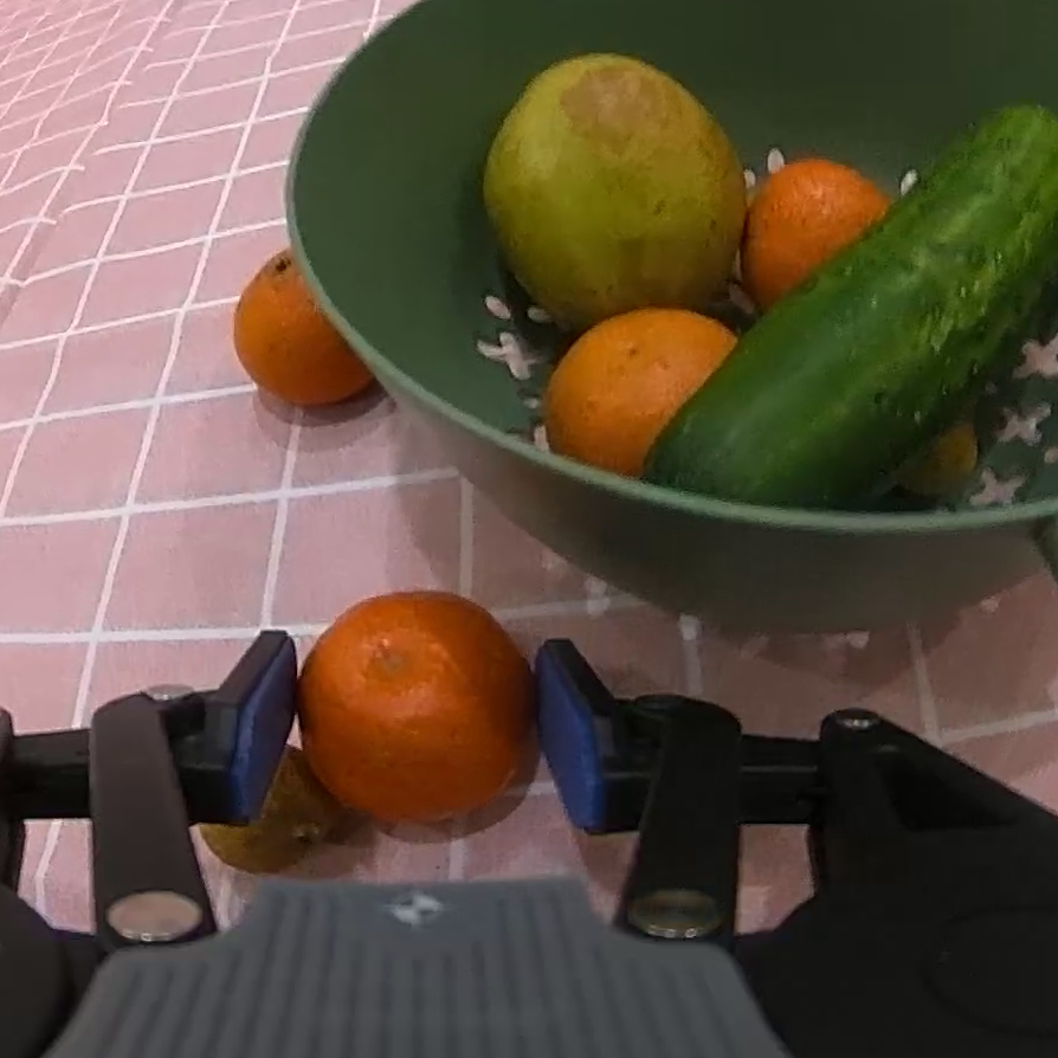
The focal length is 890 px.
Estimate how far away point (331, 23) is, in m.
0.400
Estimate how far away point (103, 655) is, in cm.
20.8
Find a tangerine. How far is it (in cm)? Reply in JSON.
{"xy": [414, 704], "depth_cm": 13.0}
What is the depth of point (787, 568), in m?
0.104
